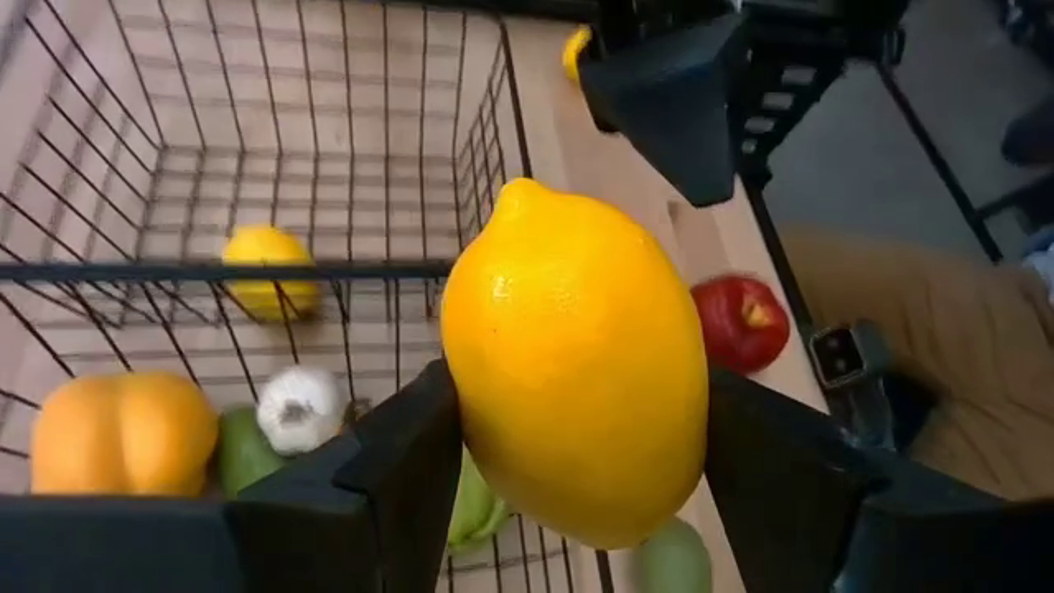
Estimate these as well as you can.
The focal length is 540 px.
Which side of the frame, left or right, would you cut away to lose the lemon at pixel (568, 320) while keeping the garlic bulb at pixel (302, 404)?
right
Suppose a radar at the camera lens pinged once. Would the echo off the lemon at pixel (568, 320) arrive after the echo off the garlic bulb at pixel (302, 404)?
no
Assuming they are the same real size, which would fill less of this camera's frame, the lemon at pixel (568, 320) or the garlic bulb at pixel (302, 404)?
the garlic bulb
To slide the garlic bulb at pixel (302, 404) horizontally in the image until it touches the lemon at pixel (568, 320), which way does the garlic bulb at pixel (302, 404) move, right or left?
right
